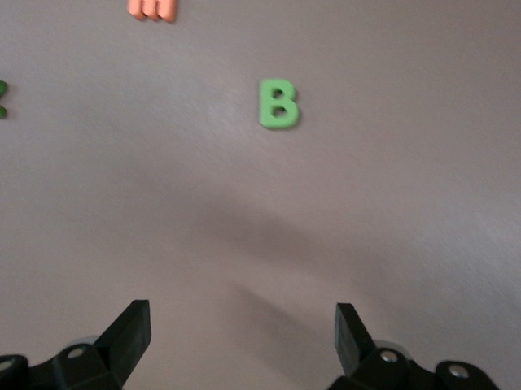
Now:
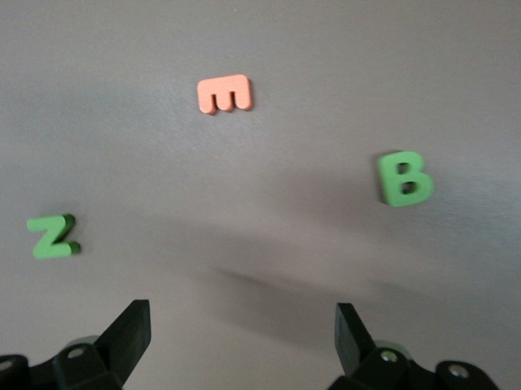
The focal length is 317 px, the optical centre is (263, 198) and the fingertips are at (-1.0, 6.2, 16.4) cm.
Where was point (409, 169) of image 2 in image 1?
[282, 96]
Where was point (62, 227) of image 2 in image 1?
out of view
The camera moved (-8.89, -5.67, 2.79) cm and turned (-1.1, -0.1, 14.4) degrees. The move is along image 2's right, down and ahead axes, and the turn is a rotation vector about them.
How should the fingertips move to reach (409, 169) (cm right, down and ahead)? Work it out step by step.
In image 1: (282, 96)
Lens distortion: small
Corrected for the turn = (282, 96) rotated by (1.1, 0.1, -14.4) degrees = (256, 88)
Shift in x = 256 − 409 = -153 px
Pixels from centre = 256 − 263 = -7 px
Depth = (focal length × move right − pixels from centre × move ahead) ÷ shift = (317 × (-8.89) − (-7) × 2.79) ÷ (-153) = (-2818.13 − (-19.53)) ÷ (-153) = -2798.6 ÷ (-153) = 18.3 cm
Right of the camera = (x − centre x) × depth ÷ focal length = (409 − 263) × 18.3 ÷ 317 = 8.4 cm
Down from the camera = (y − centre y) × depth ÷ focal length = (169 − 198) × 18.3 ÷ 317 = -1.7 cm
From the fingertips = (right, down, depth) − fingertips = (8.4, -1.7, 18.3) − (-1.0, 6.2, 16.4) = (9.4, -7.9, 1.9) cm
Between the fingers? no
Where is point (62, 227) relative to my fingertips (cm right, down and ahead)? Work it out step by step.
In image 1: out of view, so can't triangulate
Depth ≈ 22.1 cm
Right of the camera ≈ -14.2 cm
Down from the camera ≈ 2.1 cm
From the fingertips = (right, down, depth) − fingertips = (-14.2, 2.1, 22.1) − (-1.0, 6.2, 16.4) = (-13.2, -4.1, 5.7) cm
Between the fingers? no
